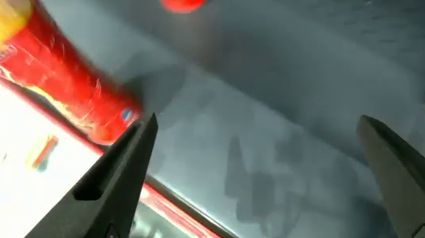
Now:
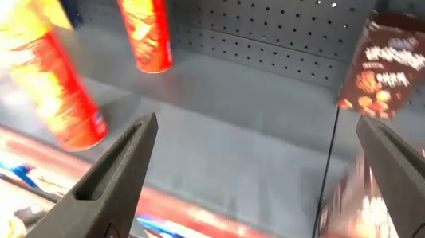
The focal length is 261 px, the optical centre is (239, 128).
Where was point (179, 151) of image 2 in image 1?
[200, 138]
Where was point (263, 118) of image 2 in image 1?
[314, 107]
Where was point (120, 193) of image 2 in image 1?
on the gripper
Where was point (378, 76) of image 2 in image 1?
out of view
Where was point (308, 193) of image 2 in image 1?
[347, 228]
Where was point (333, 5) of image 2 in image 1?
out of view
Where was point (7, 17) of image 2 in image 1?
out of view
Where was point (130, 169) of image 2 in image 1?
on the gripper
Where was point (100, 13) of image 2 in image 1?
out of view
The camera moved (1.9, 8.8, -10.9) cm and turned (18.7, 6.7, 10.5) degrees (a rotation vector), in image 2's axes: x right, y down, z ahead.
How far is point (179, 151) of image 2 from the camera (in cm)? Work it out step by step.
Same point in image 1: (200, 138)
Lens distortion: small
Without the rotation = (200, 138) rotated by (-18.7, -6.7, -10.5) degrees = (175, 240)
Shift in y = 240 - 151 = 89 px
Pixels from centre = 240 - 128 = 112 px
Depth = (focal length × move down - pixels from centre × move ahead) / shift = (261 × 8.8 - 112 × (-10.9)) / 89 = (2296.8 - (-1220.8)) / 89 = 3517.6 / 89 = 39.5 cm
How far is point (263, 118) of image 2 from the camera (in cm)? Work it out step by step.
Same point in image 1: (314, 107)
Lens distortion: small
Without the rotation = (314, 107) rotated by (-18.7, -6.7, -10.5) degrees = (286, 182)
Shift in y = 182 - 118 = 64 px
Pixels from centre = 182 - 128 = 54 px
Depth = (focal length × move down - pixels from centre × move ahead) / shift = (261 × 8.8 - 54 × (-10.9)) / 64 = (2296.8 - (-588.6)) / 64 = 2885.4 / 64 = 45.1 cm
